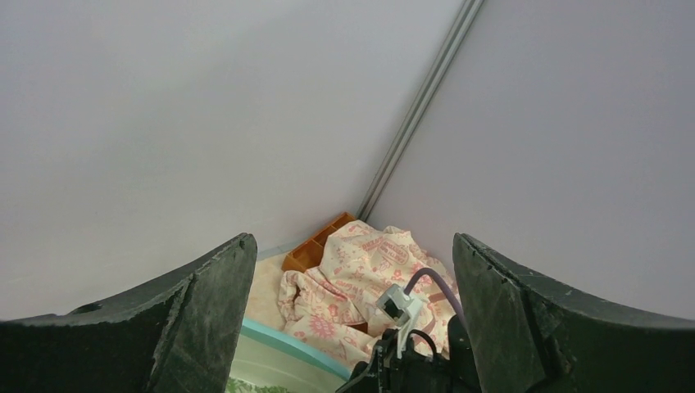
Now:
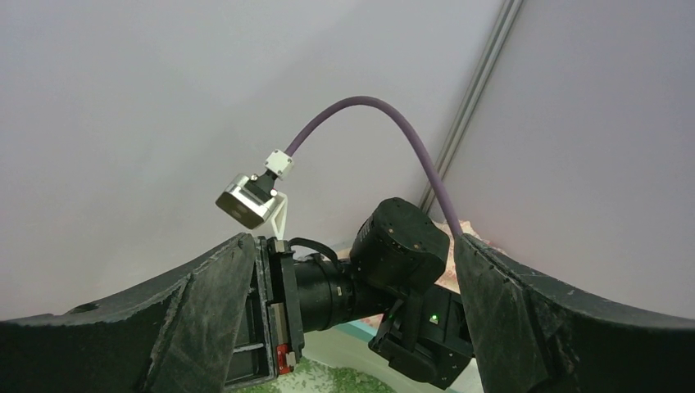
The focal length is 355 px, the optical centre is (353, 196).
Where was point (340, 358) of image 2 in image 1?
[268, 376]
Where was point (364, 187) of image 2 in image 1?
[304, 189]
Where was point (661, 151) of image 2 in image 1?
[587, 175]
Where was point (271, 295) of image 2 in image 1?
hidden
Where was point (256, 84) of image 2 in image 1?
[190, 65]
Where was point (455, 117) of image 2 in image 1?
[401, 124]
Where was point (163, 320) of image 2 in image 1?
on the gripper
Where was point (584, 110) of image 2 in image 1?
[523, 130]
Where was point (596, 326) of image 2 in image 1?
on the gripper
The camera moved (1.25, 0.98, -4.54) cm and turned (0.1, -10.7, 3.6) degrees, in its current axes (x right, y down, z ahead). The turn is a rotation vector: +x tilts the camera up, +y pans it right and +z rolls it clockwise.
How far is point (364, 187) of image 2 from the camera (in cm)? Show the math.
Same point in image 1: (304, 189)
Lens distortion: small
Corrected for the turn = (304, 189) rotated by (-0.1, 10.7, -3.6) degrees = (370, 191)
Parallax in x = 370 - 364 = 6 px, too small to triangulate
Depth: about 86.0 cm
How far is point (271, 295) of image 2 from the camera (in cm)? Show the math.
Same point in image 1: hidden, so can't triangulate
Depth: about 25.8 cm
